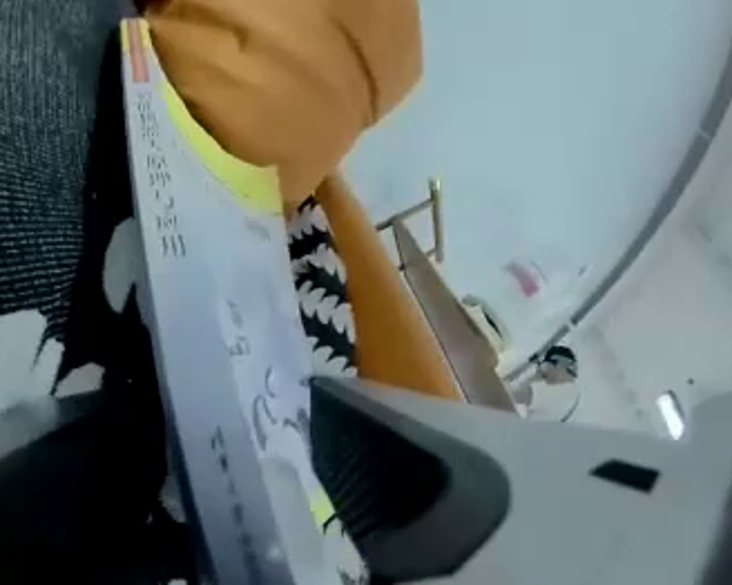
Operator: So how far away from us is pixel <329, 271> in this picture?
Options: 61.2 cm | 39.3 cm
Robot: 39.3 cm
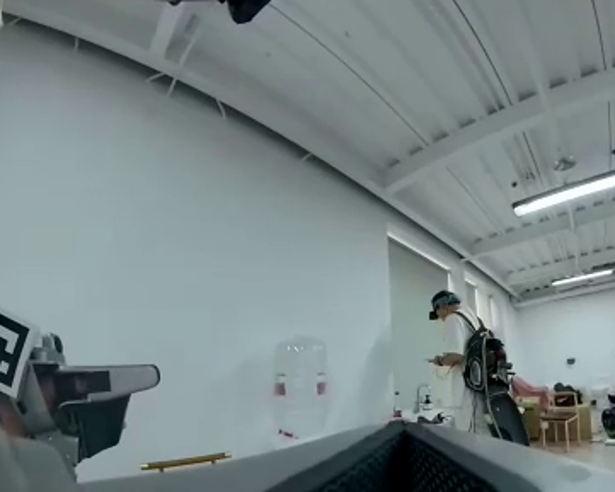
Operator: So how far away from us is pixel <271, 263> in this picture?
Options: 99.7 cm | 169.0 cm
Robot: 169.0 cm
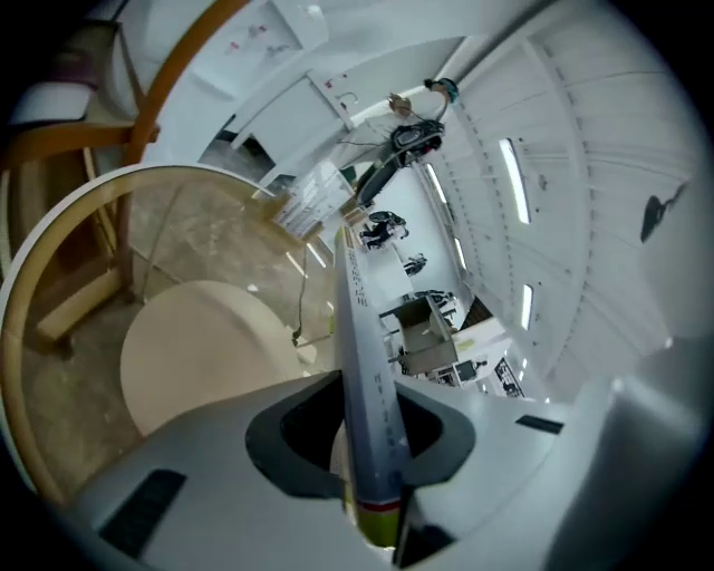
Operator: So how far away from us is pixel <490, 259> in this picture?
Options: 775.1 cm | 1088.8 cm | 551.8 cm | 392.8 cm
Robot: 392.8 cm
